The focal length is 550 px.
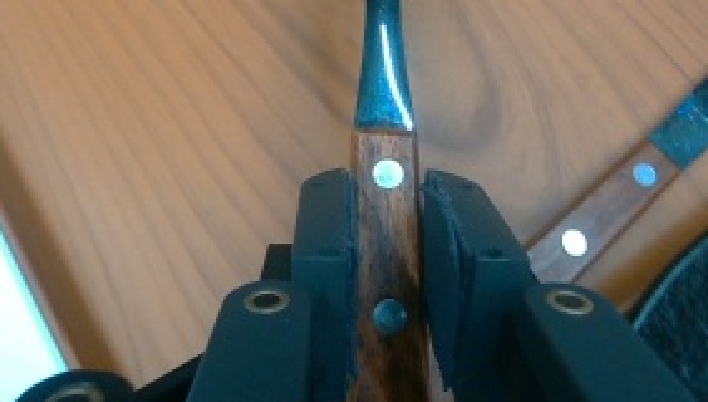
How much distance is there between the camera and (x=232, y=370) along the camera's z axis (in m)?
0.059

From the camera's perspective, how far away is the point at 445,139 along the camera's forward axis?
15.2cm

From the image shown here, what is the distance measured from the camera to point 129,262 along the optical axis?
0.458ft

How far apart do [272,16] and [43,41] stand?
68 millimetres

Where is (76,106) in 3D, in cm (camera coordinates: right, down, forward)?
(-7.9, -2.7, 15.3)

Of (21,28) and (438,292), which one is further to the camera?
(21,28)

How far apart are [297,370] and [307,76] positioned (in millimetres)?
112

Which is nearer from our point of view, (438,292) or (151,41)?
(438,292)

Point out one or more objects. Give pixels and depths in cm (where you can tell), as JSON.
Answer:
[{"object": "wooden handle", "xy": [385, 317], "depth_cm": 9.2}, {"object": "fork", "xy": [382, 41]}, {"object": "knife", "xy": [694, 141], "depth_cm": 14.7}, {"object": "tray", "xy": [124, 91], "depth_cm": 15.5}]

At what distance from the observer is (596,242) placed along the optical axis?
13.3 cm

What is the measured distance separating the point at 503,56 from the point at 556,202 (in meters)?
0.046

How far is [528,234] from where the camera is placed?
0.143m

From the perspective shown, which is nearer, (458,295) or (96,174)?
(458,295)

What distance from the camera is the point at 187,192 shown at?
146mm

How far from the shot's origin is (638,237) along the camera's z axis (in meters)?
0.143

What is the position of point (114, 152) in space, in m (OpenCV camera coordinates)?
(-0.066, -0.014, 0.149)

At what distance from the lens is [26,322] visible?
0.135 m

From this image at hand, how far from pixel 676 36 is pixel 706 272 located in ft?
0.259
